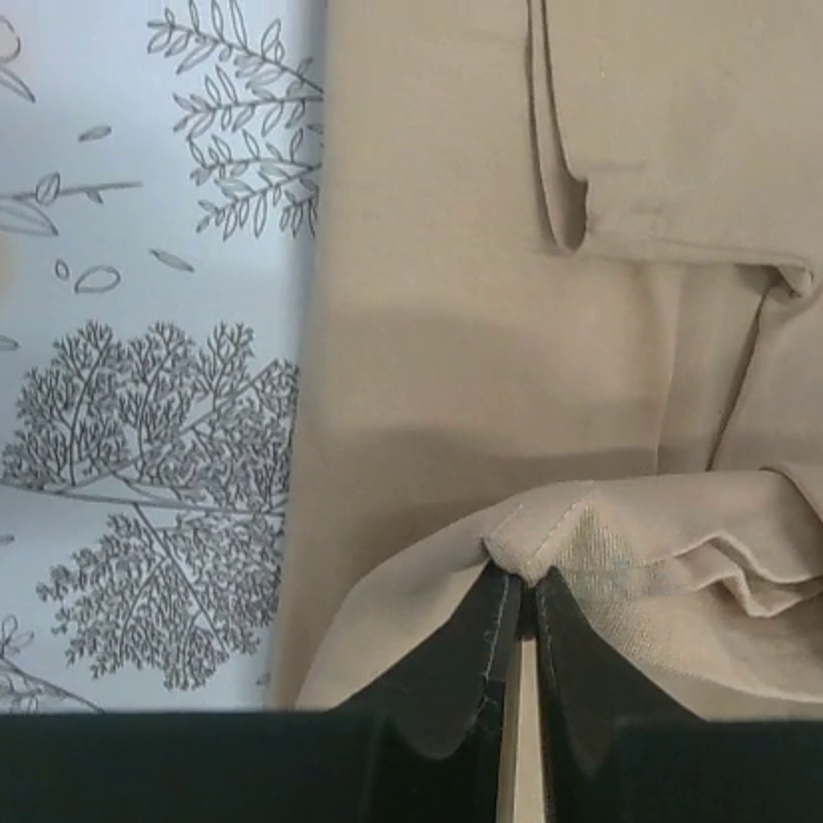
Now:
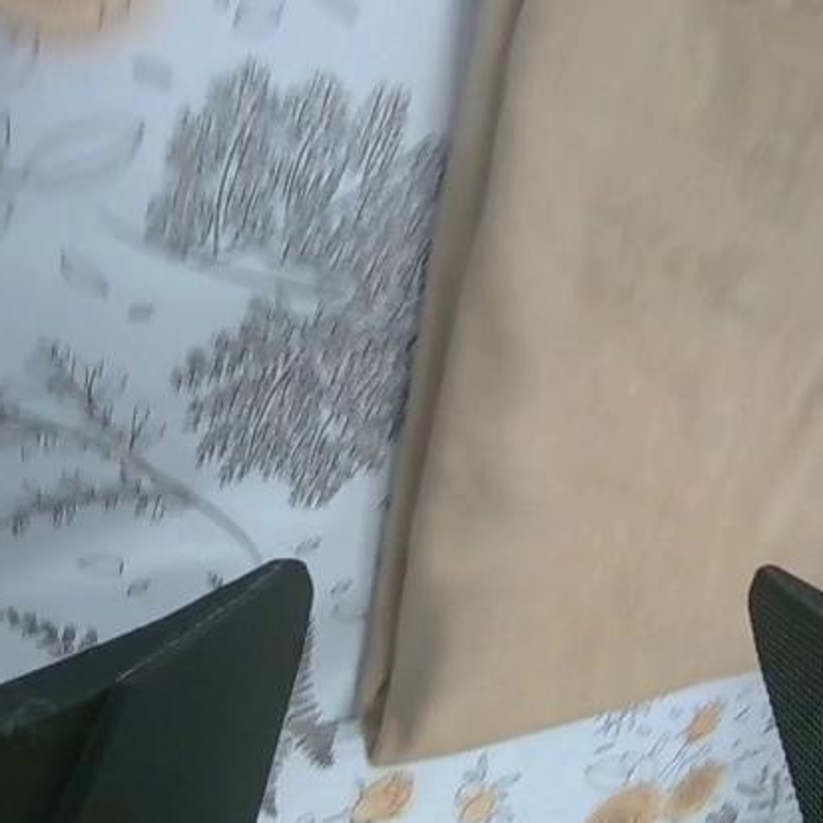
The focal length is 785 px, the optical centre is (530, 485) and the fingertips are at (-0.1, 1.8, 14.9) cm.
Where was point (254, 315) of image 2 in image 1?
[113, 532]
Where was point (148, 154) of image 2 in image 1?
out of view
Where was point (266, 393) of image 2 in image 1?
[132, 596]
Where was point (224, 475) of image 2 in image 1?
[96, 668]
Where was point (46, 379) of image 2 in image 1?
out of view
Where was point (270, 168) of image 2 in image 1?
[118, 408]
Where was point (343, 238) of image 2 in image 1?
[196, 458]
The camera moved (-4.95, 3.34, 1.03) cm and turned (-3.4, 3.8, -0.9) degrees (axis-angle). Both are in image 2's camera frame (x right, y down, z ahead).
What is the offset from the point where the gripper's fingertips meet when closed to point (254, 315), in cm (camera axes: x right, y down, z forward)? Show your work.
Same point in image 1: (113, 532)
Lens distortion: small
Corrected for the turn = (113, 532) rotated by (3.4, -3.8, 0.9) degrees = (44, 479)
Shift in x = 44 - 254 = -210 px
Pixels from centre = 44 - 530 = -486 px
Depth = (focal length × move right - pixels from centre × move ahead) / shift = (785 × (-4.95) - (-486) × 1.03) / (-210) = (-3885.75 - (-500.58)) / (-210) = -3385.17 / (-210) = 16.1 cm
Right of the camera = (x - centre x) × depth / focal length = (254 - 530) × 16.1 / 785 = -5.7 cm
Down from the camera = (y - centre y) × depth / focal length = (315 - 485) × 16.1 / 785 = -3.5 cm
Offset = (right, down, depth) - fingertips = (-5.7, -3.5, 16.1) - (-0.1, 1.8, 14.9) = (-5.6, -5.3, 1.2) cm
Would closing now pinch that exact spot? no
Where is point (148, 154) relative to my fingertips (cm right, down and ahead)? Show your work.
Same point in image 1: out of view, so can't triangulate
Depth by eye ≈ 13.8 cm
Right of the camera = (x - centre x) × depth / focal length = (148 - 530) × 13.8 / 785 = -6.7 cm
Down from the camera = (y - centre y) × depth / focal length = (154 - 485) × 13.8 / 785 = -5.8 cm
Offset = (right, down, depth) - fingertips = (-6.7, -5.8, 13.8) - (-0.1, 1.8, 14.9) = (-6.6, -7.6, -1.1) cm
Would closing now pinch that exact spot? no
